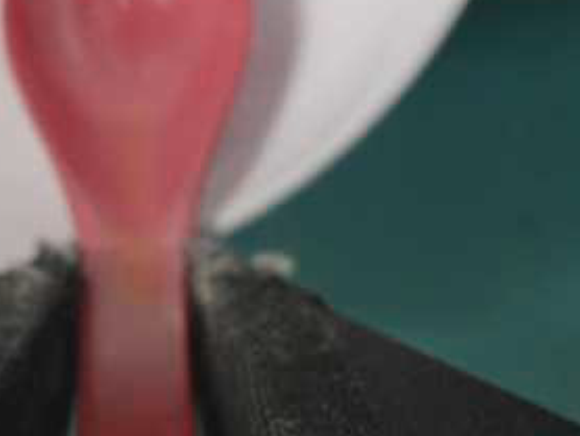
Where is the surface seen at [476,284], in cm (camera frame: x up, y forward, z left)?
(-1.2, 25.3, -3.4)

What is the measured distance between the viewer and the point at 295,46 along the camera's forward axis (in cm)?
22.3

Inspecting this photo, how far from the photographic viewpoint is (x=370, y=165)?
9.98 inches

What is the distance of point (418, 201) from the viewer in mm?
253

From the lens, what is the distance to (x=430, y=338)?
254 mm

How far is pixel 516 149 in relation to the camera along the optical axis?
251 mm

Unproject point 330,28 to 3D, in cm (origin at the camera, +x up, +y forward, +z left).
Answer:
(3.1, 22.2, -0.7)

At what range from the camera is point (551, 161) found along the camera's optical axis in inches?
9.88

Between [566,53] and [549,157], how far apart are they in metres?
0.019

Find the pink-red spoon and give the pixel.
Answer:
[124, 59]

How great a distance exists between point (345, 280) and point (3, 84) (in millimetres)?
73

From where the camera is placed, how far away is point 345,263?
10.04 inches

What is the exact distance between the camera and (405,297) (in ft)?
0.835

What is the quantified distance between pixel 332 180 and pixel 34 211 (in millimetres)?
62
